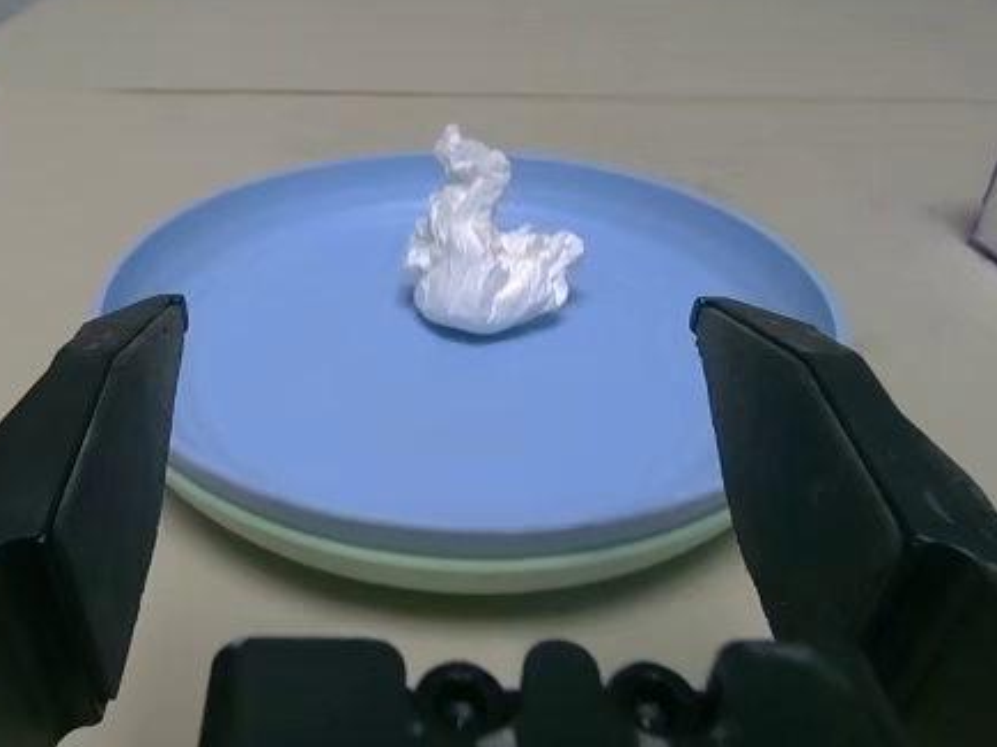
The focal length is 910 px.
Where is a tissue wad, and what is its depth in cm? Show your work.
Position in the image: (490, 249)
Edges: (423, 218), (573, 262)
Size in the image = √((573 - 423)² + (262 - 218)²) = 156 px
Actual size ≈ 4.7 cm
Distance from the camera = focal length × actual size / size in the image = 910 × 4.7 / 156 = 27.4 cm
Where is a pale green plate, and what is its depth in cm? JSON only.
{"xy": [446, 575], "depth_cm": 17.9}
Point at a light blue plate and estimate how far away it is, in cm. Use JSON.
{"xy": [311, 387], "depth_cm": 24.5}
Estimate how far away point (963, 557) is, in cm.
7.5
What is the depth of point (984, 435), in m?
0.237
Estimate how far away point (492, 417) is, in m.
0.233
